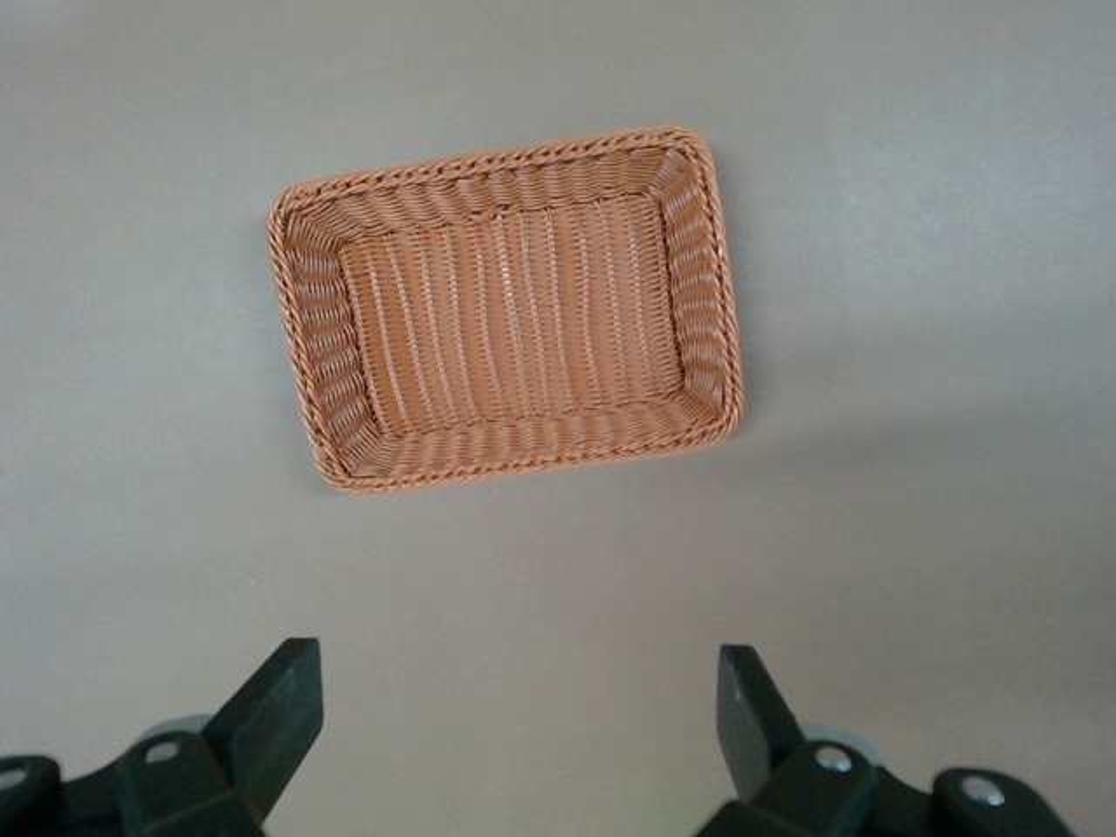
Can the hand, opened 0.5 m, get around the basket?
A) No
B) Yes
B)
Tell me how long the basket is, end to end.
A) 0.34 m
B) 0.22 m
A)
